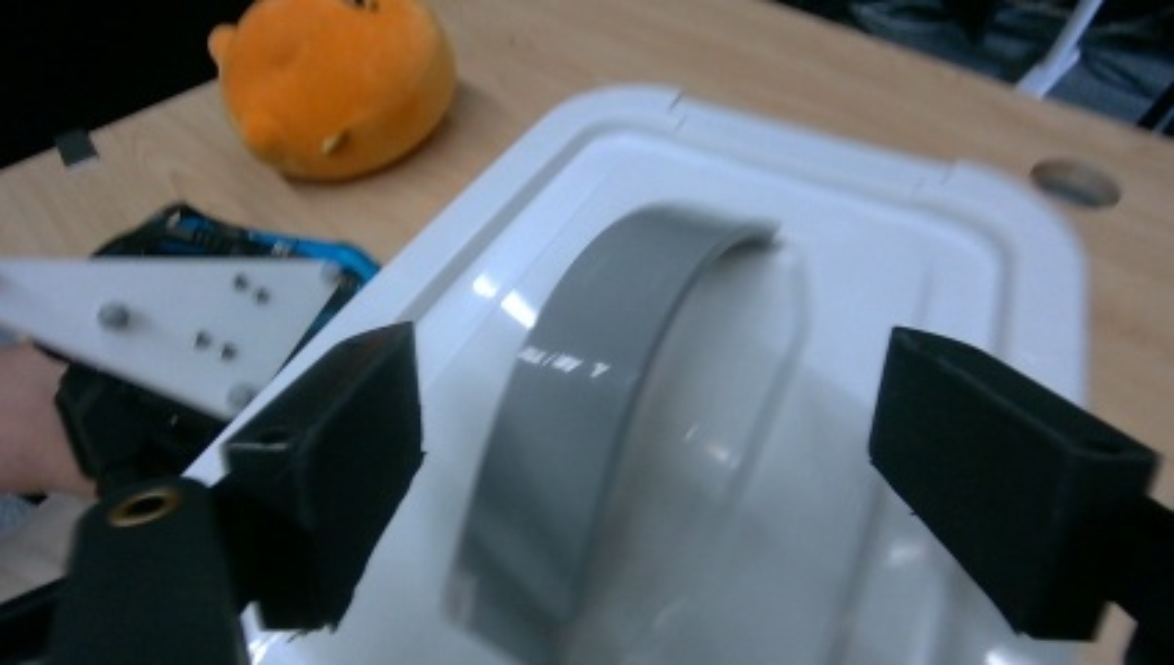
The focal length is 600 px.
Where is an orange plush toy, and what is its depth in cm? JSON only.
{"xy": [336, 65], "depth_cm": 35.5}
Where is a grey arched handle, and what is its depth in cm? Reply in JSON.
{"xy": [588, 350], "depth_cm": 11.0}
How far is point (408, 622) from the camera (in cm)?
13.5
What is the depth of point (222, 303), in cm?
18.0
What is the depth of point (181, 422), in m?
0.196
